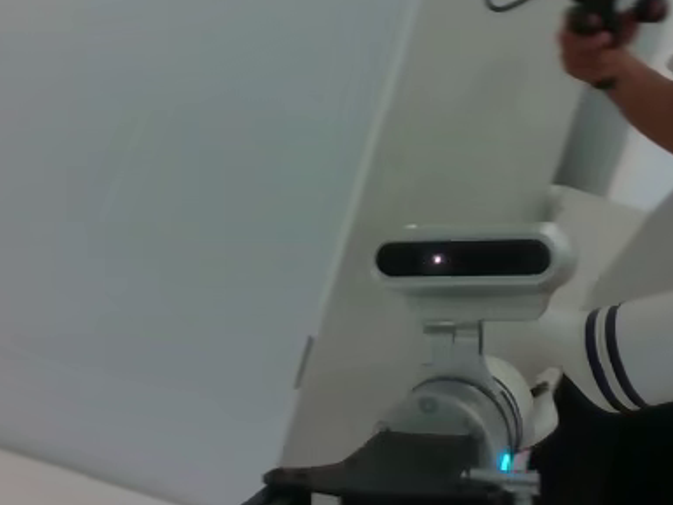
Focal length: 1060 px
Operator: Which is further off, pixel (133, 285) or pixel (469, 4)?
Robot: pixel (469, 4)
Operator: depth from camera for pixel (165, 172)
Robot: 83 cm
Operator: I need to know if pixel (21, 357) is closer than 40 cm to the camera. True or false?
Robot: false
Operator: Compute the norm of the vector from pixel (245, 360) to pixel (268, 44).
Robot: 25 cm
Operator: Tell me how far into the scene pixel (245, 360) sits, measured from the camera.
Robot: 84 cm
